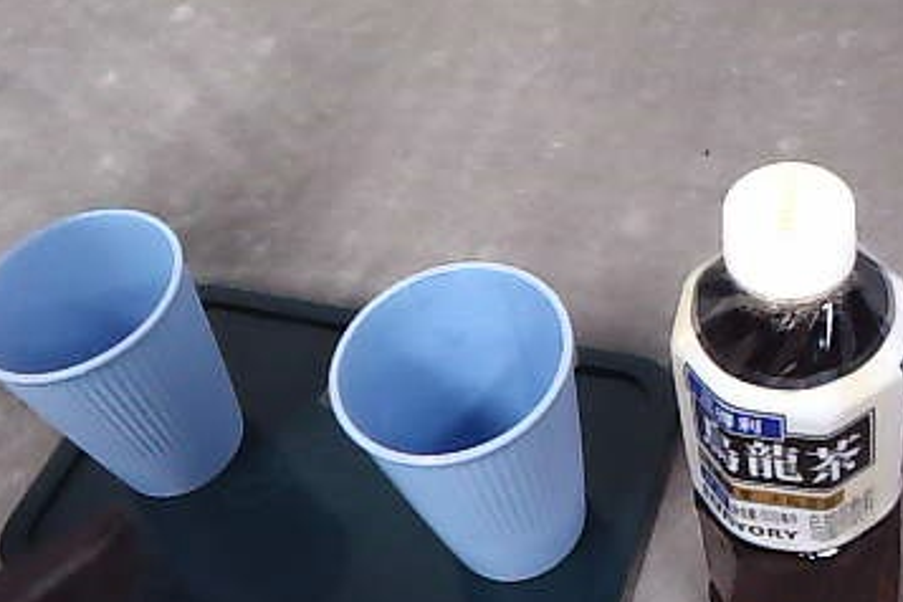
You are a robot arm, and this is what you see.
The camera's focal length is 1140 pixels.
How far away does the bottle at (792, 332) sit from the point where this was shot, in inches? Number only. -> 10.7
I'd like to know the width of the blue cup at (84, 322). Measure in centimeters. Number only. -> 7.5
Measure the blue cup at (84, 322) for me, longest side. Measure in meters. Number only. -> 0.116
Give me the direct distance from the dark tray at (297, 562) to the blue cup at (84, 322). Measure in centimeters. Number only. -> 13.1
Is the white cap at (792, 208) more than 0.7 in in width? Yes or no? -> yes
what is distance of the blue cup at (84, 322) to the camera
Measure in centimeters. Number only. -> 46.5
